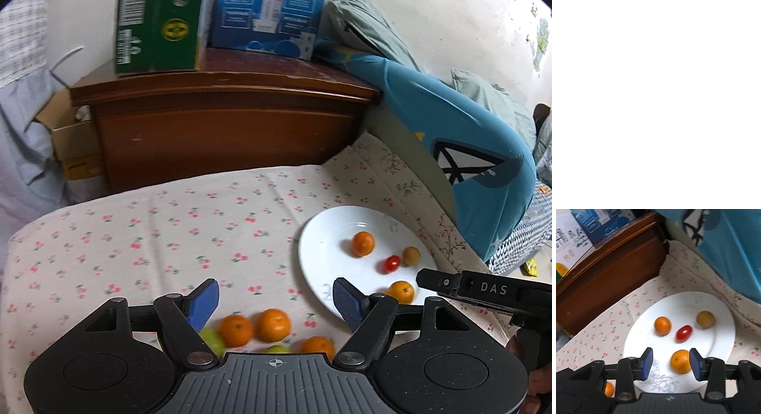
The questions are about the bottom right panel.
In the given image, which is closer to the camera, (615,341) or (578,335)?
(615,341)

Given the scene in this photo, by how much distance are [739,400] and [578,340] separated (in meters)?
0.46

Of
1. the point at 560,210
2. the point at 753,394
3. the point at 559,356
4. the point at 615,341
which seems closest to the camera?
the point at 753,394

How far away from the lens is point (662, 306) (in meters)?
0.32

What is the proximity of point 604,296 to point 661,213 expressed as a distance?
11.17 inches

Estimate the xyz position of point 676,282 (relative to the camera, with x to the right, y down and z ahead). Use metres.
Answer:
(0.042, -0.069, 0.361)

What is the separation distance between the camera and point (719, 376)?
7.0 centimetres

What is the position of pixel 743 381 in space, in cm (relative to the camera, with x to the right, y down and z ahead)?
(4.3, 3.6, 6.5)

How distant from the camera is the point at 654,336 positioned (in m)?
0.28

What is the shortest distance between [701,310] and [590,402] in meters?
0.24

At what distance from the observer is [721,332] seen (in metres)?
0.21

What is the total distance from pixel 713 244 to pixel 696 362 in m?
0.13

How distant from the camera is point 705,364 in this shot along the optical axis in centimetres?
9.6

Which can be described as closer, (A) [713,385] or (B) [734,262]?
(A) [713,385]

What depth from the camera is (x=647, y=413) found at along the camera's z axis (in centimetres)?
4.6

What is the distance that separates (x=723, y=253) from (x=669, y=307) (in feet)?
0.59

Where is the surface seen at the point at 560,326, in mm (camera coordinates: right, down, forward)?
(-461, 67, 606)

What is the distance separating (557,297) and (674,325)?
1.221ft

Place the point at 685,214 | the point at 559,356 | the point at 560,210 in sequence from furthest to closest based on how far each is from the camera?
the point at 560,210
the point at 559,356
the point at 685,214

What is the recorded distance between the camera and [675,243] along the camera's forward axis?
1.096ft

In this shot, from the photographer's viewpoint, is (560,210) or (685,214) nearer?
(685,214)

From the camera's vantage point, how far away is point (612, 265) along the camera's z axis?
1.270 ft

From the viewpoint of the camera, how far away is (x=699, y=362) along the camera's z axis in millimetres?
99
